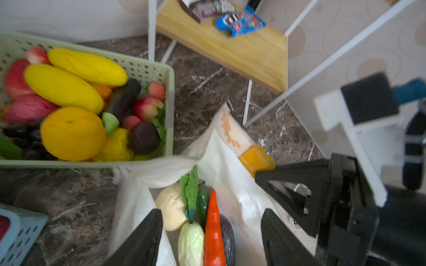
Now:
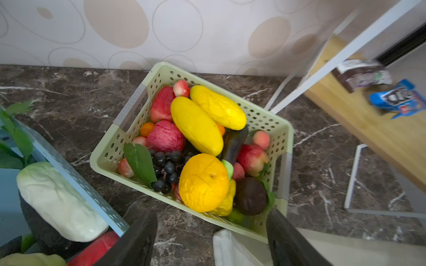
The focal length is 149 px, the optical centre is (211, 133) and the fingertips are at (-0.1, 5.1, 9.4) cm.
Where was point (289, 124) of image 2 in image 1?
[170, 68]
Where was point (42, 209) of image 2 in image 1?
out of view
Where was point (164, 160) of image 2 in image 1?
[27, 129]
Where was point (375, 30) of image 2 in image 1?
out of view
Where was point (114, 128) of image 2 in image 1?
out of view
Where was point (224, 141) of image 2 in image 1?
[105, 98]
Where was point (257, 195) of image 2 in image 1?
[145, 133]
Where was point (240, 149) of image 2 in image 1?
[130, 102]
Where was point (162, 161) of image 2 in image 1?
[25, 131]
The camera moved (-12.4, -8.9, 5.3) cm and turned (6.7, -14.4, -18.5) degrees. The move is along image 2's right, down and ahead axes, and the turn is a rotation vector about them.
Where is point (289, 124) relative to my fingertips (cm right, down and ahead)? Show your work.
Same point in image 1: (170, 68)
Lens distortion: small
Without the rotation = (170, 68) rotated by (-6.7, 14.4, 18.5) degrees = (227, 86)
Parallax in x = 227 - 289 = -62 px
Pixels from centre = 227 - 211 = 16 px
Depth = (focal length * move right - pixels from centre * move ahead) / parallax = (149 * (-12.4) - 16 * 5.3) / (-62) = (-1847.6 - 84.8) / (-62) = -1932.4 / (-62) = 31.2 cm
Right of the camera: about 16.5 cm
Down from the camera: about -1.6 cm
From the fingertips = (right, down, depth) - fingertips = (16.5, -1.6, 31.2) - (-0.1, 5.1, 9.4) = (16.6, -6.7, 21.8) cm
Between the fingers? no
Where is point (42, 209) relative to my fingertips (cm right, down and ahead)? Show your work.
Same point in image 1: out of view, so can't triangulate
Depth by eye: about 18.4 cm
Right of the camera: about -20.8 cm
Down from the camera: about 8.8 cm
From the fingertips = (right, down, depth) - fingertips = (-20.8, 8.8, 18.4) - (-0.1, 5.1, 9.4) = (-20.7, 3.7, 9.0) cm
Between the fingers? no
